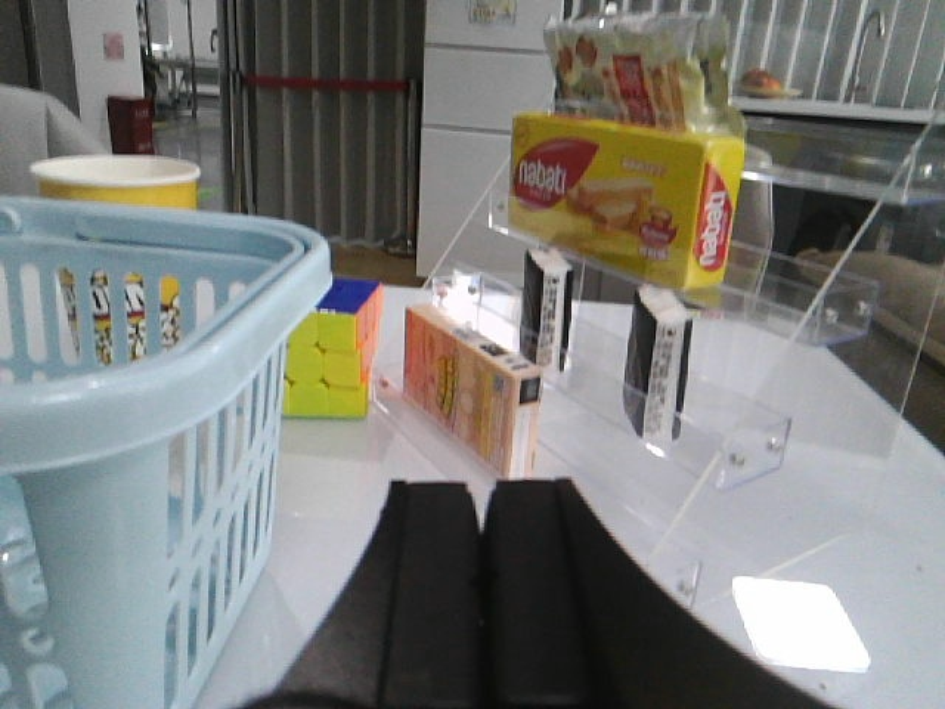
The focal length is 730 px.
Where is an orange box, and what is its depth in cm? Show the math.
Pixel: (635, 198)
Edge pixels: (614, 265), (630, 126)
Size in the image = √((630 − 614)² + (265 − 126)²) = 140 px
True size ≈ 9.3 cm
Depth = focal length × true size ÷ size in the image = 730 × 9.3 ÷ 140 = 48.5 cm
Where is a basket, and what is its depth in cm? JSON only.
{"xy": [139, 451], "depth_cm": 21.4}
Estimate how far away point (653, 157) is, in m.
0.462
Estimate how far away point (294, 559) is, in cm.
42.4
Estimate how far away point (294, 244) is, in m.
0.361
